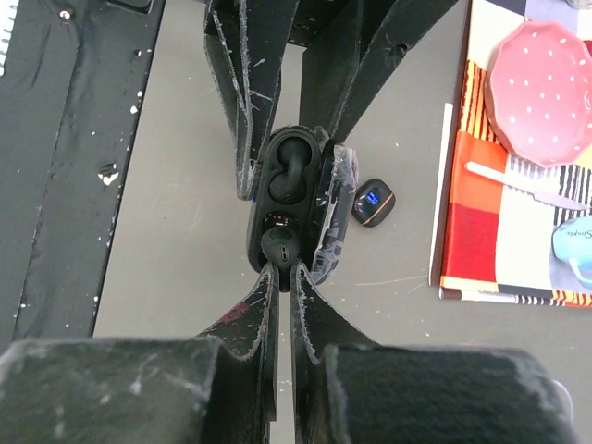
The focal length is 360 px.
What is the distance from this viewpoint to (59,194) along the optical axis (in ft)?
1.081

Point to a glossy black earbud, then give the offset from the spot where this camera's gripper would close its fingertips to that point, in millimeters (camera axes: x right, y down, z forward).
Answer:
(280, 248), offset (-2, -11, -7)

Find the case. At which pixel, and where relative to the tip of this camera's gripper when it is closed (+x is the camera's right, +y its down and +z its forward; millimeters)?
(314,199), offset (12, -31, 2)

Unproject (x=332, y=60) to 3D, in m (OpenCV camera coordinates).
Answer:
(0.015, -0.069, 0.150)

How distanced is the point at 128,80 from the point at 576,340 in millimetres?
677

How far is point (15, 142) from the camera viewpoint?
1.043 feet

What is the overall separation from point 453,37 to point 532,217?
0.264 m

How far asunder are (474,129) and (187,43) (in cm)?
36.1

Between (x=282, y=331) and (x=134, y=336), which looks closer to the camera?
(x=282, y=331)

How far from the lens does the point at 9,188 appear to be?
0.317 m

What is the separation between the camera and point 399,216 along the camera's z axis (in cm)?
43.8

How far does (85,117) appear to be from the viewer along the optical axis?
0.336 m

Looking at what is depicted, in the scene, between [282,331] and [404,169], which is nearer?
[282,331]

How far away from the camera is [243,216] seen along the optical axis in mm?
383

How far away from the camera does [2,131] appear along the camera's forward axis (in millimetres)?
315

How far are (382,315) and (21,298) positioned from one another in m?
0.369

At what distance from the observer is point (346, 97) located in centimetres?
14.2

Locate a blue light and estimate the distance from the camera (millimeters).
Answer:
(374,201), 402 millimeters

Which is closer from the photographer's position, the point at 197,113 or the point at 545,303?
the point at 197,113

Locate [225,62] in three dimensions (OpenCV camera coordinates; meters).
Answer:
(-0.031, -0.071, 0.158)
